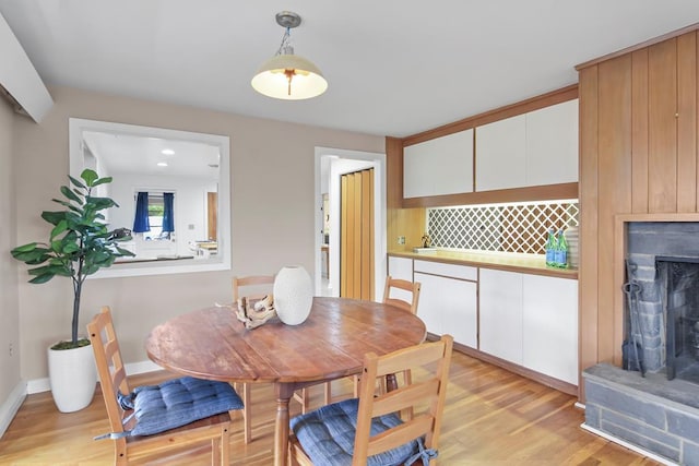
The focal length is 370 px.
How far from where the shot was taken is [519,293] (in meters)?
2.95

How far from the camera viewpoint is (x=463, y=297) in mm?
3426

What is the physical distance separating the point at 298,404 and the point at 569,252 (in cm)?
232

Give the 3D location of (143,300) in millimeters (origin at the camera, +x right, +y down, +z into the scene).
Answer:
(-1709, 562, 3074)

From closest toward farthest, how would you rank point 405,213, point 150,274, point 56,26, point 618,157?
point 56,26 → point 618,157 → point 150,274 → point 405,213

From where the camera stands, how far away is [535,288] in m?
2.83

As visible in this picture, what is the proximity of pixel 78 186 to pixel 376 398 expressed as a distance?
2575 mm

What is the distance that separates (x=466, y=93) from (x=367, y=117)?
979 mm

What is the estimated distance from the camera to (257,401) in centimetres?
259

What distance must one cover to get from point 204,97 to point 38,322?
6.85ft

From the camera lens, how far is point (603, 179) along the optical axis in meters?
2.36

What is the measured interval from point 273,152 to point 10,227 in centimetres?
206

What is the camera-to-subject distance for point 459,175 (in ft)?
12.1

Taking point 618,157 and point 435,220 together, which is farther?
point 435,220

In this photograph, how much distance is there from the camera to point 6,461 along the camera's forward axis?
1.94m

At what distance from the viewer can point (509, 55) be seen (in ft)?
7.34

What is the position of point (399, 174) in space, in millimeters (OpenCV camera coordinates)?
(592, -703, 4414)

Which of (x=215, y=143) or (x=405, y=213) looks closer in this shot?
(x=215, y=143)

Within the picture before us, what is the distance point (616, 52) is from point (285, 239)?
2.93m

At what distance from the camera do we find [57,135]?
275cm

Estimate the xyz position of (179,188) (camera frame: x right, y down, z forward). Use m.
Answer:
(-2.80, -0.74, 6.10)

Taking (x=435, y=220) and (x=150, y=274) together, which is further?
(x=435, y=220)

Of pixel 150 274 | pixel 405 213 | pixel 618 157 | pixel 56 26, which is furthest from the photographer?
pixel 405 213
